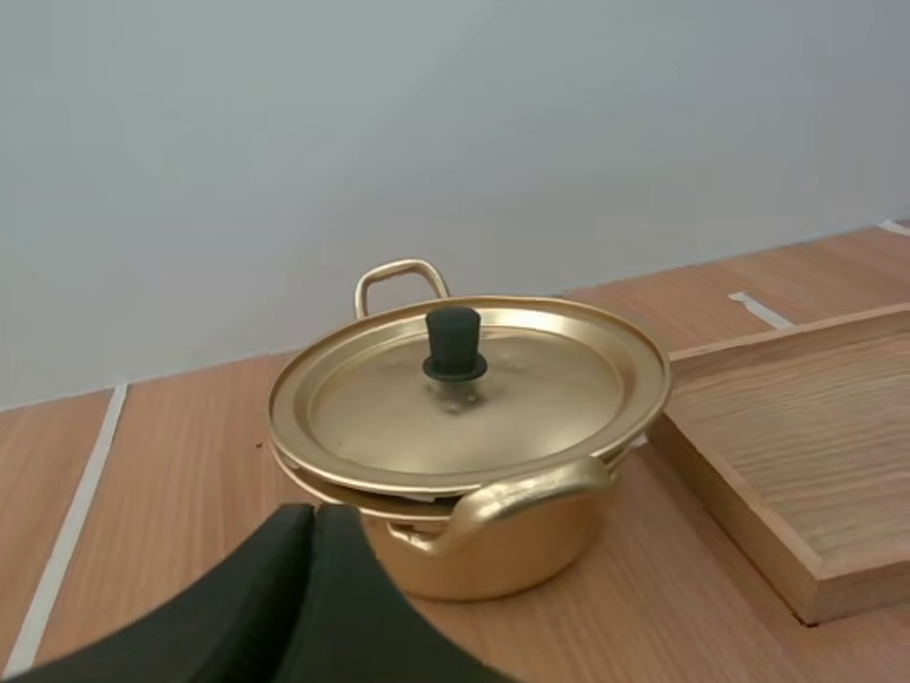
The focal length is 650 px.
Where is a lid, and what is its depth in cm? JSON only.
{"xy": [448, 396], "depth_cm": 26.8}
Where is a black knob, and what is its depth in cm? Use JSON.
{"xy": [455, 359], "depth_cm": 27.2}
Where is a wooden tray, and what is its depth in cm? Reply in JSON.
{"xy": [785, 423], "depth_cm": 32.0}
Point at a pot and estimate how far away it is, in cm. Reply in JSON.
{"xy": [473, 421], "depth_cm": 25.2}
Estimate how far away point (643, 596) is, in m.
0.259
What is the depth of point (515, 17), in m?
0.400
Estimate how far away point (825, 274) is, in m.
0.459
